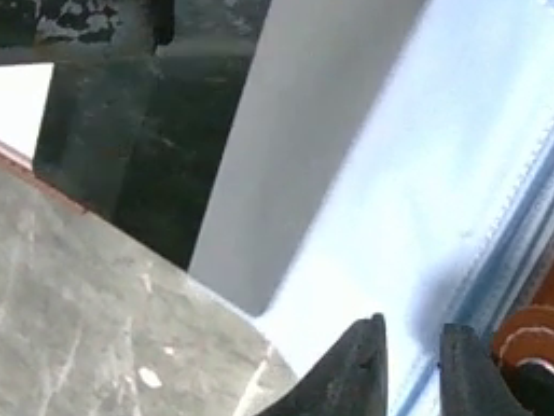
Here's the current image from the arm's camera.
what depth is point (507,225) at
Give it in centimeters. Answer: It's 13.4 cm away.
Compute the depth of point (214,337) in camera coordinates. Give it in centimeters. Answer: It's 21.6 cm away.
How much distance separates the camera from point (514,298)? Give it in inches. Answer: It's 5.4 in away.
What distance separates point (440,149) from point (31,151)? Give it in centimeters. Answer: Roughly 8.8 cm.
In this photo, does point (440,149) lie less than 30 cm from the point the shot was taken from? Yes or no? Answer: Yes.
